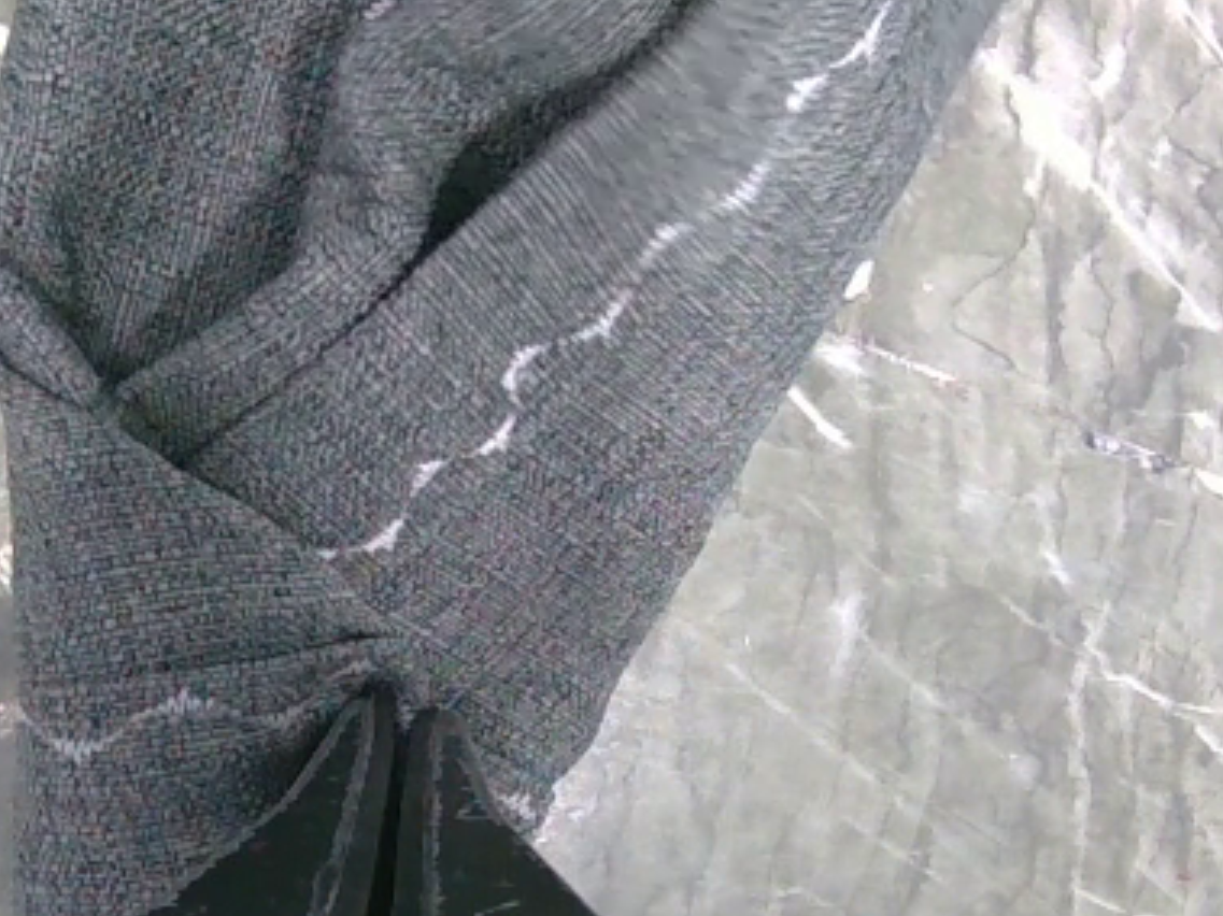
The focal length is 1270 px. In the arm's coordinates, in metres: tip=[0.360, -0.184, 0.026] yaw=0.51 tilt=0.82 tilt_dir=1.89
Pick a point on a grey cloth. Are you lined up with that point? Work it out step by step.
Grey cloth: at (443, 172)
Spot straight below the gripper: (392, 715)
Offset right in the picture ≈ 0.002 m
Offset up in the picture ≈ 0.065 m
Picture right, in the arm's axes = (cos(yaw), sin(yaw)) = (cos(0.51), sin(0.51)) = (0.873, 0.488)
Picture up, in the arm's axes = (-sin(yaw), cos(yaw)) = (-0.488, 0.873)
Move = offset right * picture right + offset up * picture up = 0.002 * (0.873, 0.488) + 0.065 * (-0.488, 0.873) = (-0.030, 0.058) m
Target = tip + move = (0.360, -0.184) + (-0.030, 0.058) = (0.330, -0.126) m
Distance to move = sqrt((-0.030)^2 + 0.058^2) = 0.065 m
Lined up (within 0.02 m)? 0.065 >= 0.02, so no
